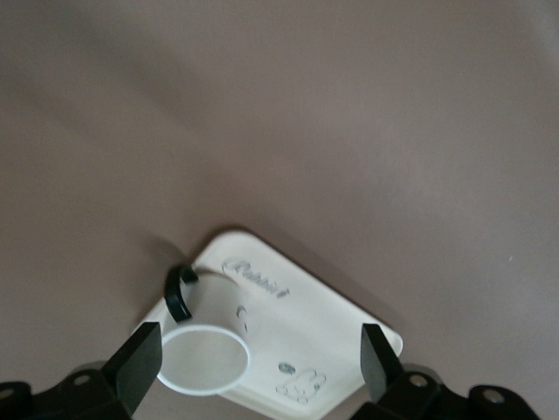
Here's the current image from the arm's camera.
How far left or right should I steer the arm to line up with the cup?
Looks like 2.7 inches left.
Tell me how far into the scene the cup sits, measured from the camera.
Roughly 13.1 inches.
